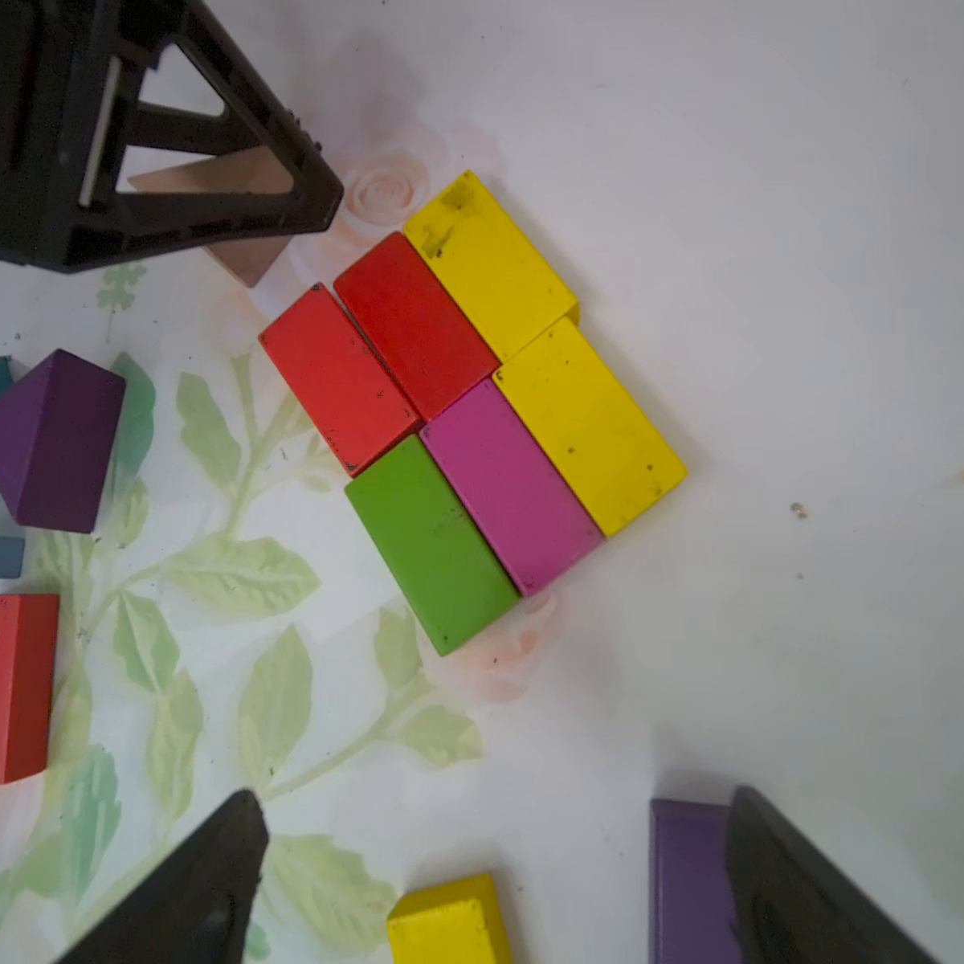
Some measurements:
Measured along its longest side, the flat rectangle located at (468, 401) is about 60 millimeters.
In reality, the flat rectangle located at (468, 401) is 29 millimeters wide.
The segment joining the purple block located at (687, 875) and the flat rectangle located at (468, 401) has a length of 139 millimeters.
